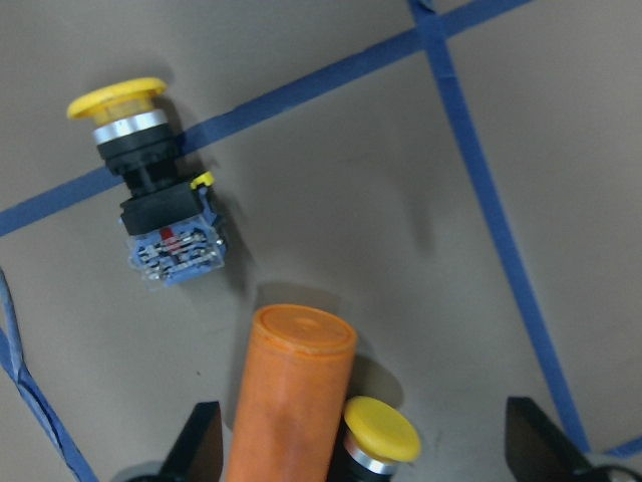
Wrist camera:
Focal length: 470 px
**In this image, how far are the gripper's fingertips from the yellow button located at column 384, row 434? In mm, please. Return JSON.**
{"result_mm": 60}

